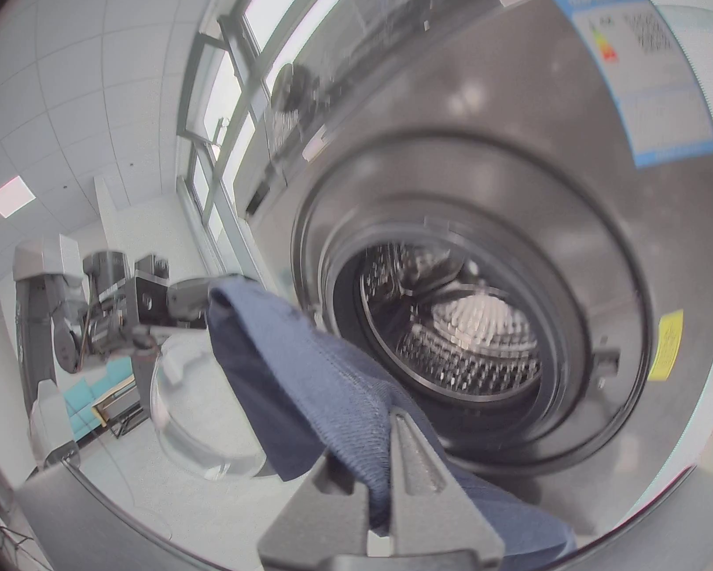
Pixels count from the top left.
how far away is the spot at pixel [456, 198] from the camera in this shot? 15.5 cm.
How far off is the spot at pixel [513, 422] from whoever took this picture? 21.3 cm.
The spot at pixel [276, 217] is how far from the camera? 32.8 cm.
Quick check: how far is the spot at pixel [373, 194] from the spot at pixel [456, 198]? 8.0 cm.
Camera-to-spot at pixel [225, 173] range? 221.9 cm.
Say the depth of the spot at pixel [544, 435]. 17.0 cm.
